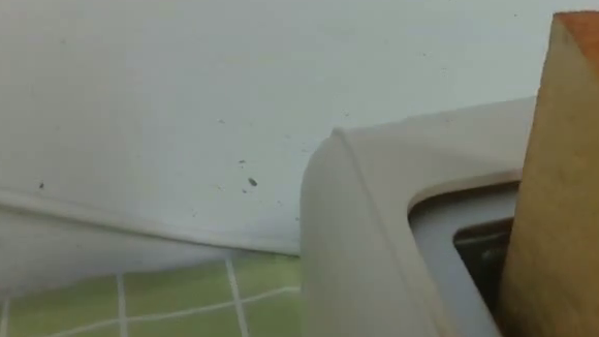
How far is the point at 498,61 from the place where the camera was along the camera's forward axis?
438 millimetres

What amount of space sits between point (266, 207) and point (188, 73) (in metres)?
0.081

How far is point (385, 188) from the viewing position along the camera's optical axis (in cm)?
20.7

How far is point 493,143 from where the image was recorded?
224 millimetres

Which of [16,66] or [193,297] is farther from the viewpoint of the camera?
[193,297]

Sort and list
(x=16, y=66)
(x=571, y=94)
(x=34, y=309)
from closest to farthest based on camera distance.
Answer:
(x=571, y=94) < (x=16, y=66) < (x=34, y=309)

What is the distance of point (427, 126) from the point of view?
230 millimetres

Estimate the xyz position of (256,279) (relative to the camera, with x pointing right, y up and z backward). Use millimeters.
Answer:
(-19, -51, -440)

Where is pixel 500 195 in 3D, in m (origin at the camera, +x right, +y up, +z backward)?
(0.046, -0.006, -0.211)

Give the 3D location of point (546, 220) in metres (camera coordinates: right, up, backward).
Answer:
(0.043, -0.009, -0.158)

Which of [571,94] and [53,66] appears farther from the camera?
[53,66]

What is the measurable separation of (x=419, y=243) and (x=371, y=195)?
0.058 feet

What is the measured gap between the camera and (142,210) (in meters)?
0.444

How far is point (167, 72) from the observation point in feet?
1.343

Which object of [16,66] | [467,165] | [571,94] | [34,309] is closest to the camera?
[571,94]

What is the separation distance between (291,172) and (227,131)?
38 mm

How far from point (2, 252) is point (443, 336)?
1.023 ft

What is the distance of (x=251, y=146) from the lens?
1.435 ft

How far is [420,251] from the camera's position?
19.1cm

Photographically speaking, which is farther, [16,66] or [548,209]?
[16,66]

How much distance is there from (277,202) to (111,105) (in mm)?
92

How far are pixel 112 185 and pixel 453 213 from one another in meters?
0.256

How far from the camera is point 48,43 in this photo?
15.42 inches
